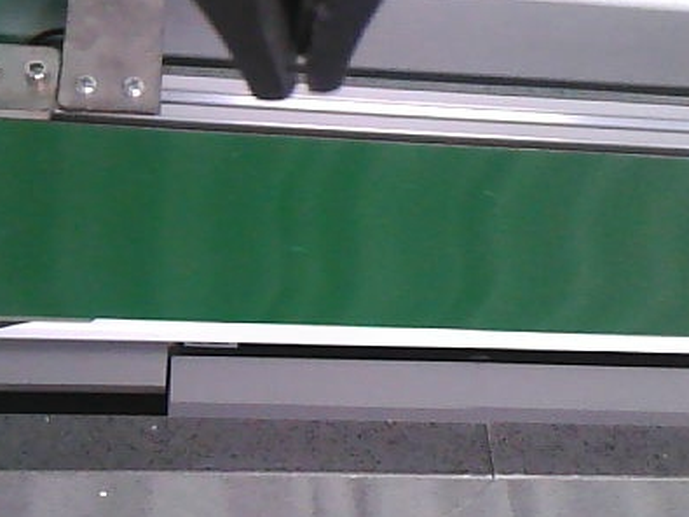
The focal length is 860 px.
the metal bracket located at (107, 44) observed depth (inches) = 11.5
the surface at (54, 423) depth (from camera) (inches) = 21.6
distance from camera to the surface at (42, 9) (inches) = 13.0
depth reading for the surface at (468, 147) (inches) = 12.1
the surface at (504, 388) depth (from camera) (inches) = 24.6
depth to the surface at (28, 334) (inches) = 22.9
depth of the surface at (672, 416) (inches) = 24.9
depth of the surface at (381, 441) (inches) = 22.8
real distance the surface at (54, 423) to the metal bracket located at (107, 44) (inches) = 13.0
